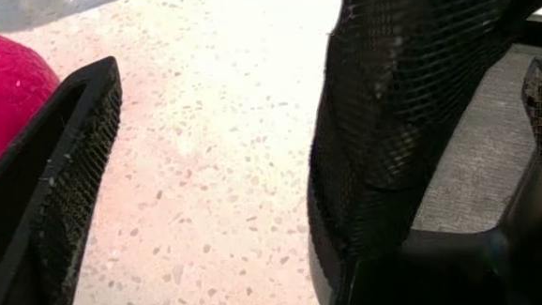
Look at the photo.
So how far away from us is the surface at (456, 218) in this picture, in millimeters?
approximately 237 millimeters
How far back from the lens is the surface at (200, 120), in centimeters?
approximately 28.7 centimeters
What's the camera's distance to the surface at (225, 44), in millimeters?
approximately 318 millimeters
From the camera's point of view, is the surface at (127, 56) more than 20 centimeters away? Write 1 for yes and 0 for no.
1
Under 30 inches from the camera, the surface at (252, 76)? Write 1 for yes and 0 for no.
1
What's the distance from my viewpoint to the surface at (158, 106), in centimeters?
approximately 29.4 centimeters
